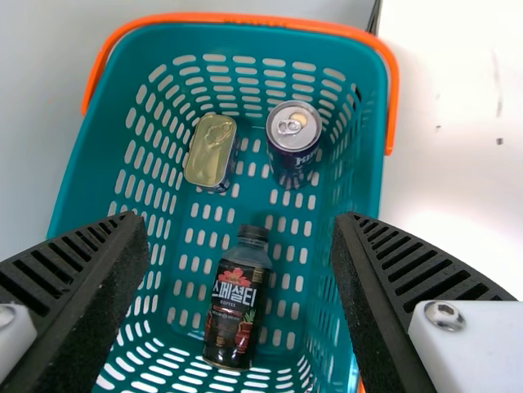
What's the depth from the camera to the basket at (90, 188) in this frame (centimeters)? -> About 28.8 centimeters.
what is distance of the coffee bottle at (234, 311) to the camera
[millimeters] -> About 359 millimeters.
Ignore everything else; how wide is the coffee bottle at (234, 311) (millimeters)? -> About 61 millimeters.
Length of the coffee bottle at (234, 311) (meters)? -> About 0.160 meters.
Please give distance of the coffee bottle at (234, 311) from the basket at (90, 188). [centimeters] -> About 20.0 centimeters.
